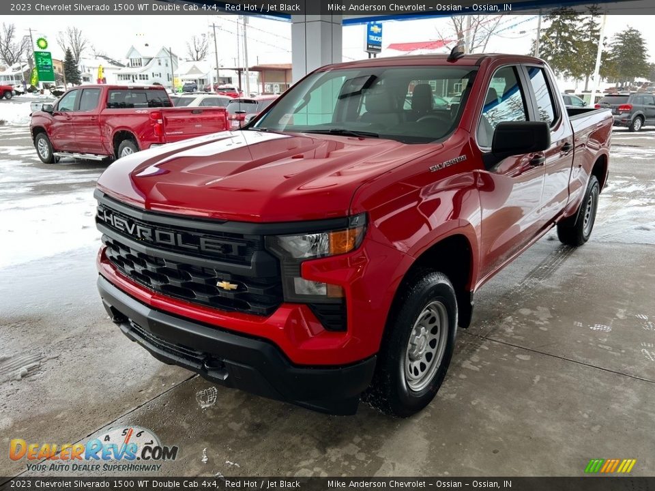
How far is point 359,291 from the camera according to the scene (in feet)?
6.66

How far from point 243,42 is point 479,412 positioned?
38889 mm

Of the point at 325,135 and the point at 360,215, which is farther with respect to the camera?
the point at 325,135

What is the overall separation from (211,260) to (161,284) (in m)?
0.40

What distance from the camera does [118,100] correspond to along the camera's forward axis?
35.4ft

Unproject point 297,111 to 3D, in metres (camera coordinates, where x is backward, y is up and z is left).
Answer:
(-3.76, 1.00, 0.23)

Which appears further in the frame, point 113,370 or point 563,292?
point 563,292

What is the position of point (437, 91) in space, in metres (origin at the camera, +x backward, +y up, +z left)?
(-3.22, 0.99, -0.71)

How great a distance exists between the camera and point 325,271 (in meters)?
2.00

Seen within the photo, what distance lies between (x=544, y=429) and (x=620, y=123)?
892 inches

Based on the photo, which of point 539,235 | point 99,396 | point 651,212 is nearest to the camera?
point 99,396

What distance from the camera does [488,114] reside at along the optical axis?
308 centimetres

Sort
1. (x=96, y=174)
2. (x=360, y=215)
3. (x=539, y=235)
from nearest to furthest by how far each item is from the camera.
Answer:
(x=360, y=215) → (x=539, y=235) → (x=96, y=174)

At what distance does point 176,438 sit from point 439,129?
2.22 meters

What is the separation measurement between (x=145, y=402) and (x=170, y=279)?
947 millimetres

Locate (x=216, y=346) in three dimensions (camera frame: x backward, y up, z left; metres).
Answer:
(-2.14, -0.43, 0.47)

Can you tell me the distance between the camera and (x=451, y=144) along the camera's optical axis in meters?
2.70

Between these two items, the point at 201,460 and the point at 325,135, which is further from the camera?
the point at 325,135

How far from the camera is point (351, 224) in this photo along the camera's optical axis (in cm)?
200

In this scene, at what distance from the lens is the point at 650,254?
17.6ft

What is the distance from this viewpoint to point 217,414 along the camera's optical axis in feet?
8.97

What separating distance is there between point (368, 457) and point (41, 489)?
4.92 feet

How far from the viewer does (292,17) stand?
9688 millimetres
